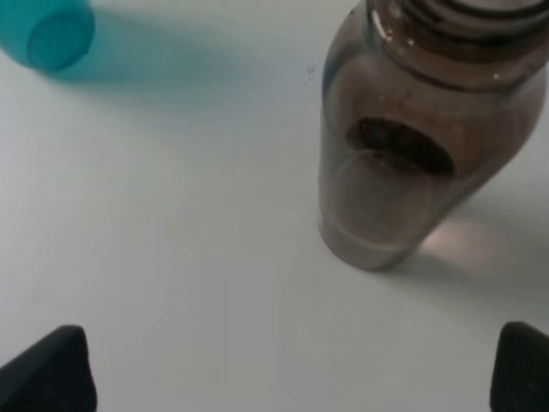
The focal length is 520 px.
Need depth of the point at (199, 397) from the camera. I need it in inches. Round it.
Close to 11 inches.
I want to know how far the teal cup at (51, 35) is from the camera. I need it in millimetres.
The teal cup at (51, 35) sits about 316 millimetres away.
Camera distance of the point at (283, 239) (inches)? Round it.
12 inches or so.
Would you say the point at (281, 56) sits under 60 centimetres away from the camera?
Yes.
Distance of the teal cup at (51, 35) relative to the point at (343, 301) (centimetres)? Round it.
About 23 centimetres, straight-line.
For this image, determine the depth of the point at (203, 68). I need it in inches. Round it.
14 inches or so.
